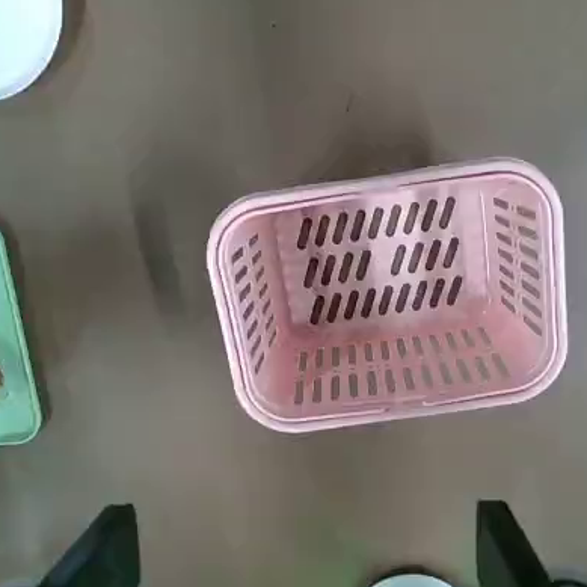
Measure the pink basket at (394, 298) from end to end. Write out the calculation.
Physical span: about 27.2 cm
Opposite edges: (220, 319), (563, 273)
Span in pixels = sqrt((563 - 220)^2 + (319 - 273)^2) = 346 px
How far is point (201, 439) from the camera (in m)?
0.669
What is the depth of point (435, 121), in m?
0.566
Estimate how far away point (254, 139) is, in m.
0.573
